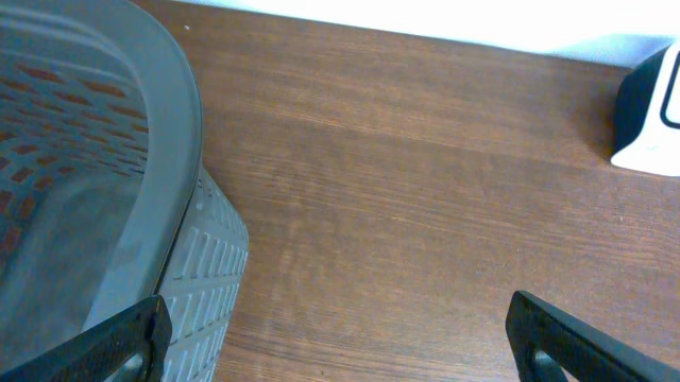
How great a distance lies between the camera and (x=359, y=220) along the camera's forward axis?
398 mm

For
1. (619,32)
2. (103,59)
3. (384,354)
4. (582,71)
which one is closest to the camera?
(103,59)

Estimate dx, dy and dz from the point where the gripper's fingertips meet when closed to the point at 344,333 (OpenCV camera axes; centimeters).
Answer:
(0.4, 11.8, 27.2)

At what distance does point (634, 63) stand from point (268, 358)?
0.57 m

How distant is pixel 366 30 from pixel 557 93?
0.26m

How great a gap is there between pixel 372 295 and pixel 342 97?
0.801ft

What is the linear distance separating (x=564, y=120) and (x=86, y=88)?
487 mm

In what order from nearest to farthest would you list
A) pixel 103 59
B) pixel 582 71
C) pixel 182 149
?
pixel 182 149
pixel 103 59
pixel 582 71

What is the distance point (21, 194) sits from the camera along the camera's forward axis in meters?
0.34

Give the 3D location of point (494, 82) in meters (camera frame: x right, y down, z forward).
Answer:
(0.197, -0.141, 0.441)

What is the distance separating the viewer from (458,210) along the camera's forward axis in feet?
1.31

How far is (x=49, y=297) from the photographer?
13.98 inches

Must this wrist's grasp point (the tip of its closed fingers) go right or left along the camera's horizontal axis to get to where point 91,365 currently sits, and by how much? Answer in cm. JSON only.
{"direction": "left", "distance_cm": 4.8}

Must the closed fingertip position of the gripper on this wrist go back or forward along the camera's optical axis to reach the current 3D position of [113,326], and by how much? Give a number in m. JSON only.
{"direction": "back", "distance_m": 0.021}

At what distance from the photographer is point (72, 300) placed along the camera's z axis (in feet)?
1.17

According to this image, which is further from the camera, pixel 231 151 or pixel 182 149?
pixel 231 151

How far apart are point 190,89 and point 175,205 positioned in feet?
0.15

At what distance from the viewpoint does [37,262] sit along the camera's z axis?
361 millimetres

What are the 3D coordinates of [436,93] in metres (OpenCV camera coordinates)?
(0.120, -0.125, 0.438)

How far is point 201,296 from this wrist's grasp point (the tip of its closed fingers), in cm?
17.3

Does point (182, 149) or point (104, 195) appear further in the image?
point (104, 195)

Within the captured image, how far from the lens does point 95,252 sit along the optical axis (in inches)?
14.50

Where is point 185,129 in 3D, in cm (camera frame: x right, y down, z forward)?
(-5.9, -2.3, 13.0)

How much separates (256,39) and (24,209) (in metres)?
0.33

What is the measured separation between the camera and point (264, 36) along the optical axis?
463 mm

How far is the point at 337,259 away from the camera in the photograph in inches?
15.24
